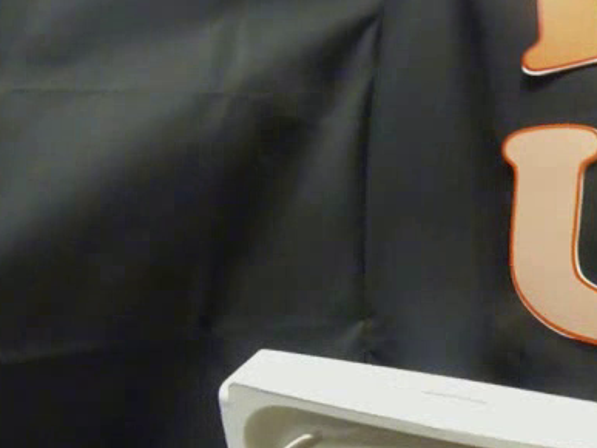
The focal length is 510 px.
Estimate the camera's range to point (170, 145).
approx. 0.830 m
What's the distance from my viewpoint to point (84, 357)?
approx. 0.804 m
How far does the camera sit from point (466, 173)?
approx. 0.710 m
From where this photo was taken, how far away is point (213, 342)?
approx. 0.928 m
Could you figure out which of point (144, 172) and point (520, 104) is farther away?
point (144, 172)
